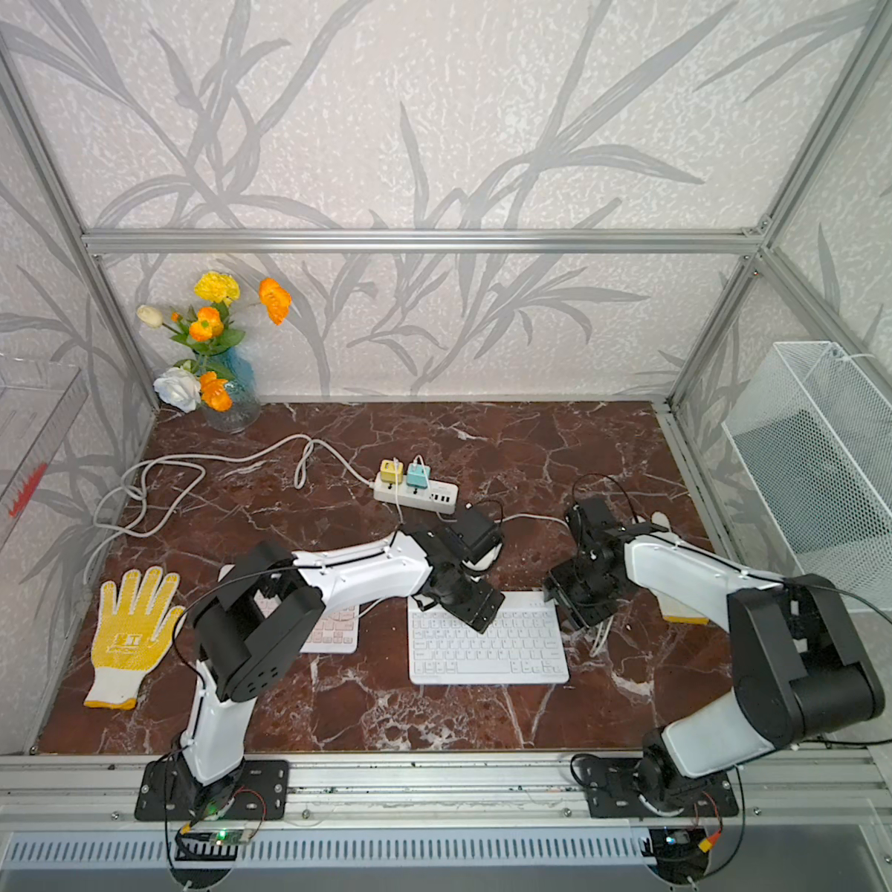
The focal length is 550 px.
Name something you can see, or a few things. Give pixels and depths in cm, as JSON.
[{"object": "aluminium front rail", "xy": [20, 791], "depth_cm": 76.5}, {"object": "yellow work glove", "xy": [132, 632], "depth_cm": 88.7}, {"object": "flower bouquet in vase", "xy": [218, 380], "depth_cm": 89.9}]
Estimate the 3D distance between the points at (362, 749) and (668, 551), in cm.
50.4
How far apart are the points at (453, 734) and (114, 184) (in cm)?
101.5
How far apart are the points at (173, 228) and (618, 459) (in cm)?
96.3
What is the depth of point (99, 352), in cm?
105.6
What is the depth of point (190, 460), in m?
1.12
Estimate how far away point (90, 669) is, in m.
0.85
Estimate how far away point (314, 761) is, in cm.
78.3
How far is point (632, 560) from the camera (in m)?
0.66
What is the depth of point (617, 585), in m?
0.75
